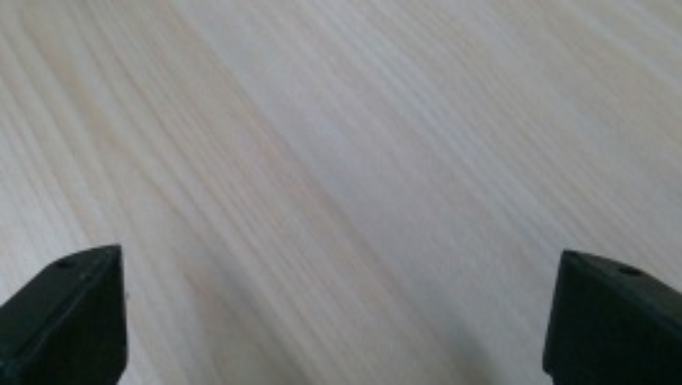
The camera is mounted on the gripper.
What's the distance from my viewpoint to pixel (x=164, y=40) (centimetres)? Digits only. 15.8
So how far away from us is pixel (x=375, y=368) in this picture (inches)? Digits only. 4.9
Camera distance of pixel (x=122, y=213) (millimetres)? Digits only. 139
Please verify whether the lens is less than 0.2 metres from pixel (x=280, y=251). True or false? True
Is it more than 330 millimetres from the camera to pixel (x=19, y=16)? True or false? False
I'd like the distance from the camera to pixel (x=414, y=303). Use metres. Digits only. 0.130
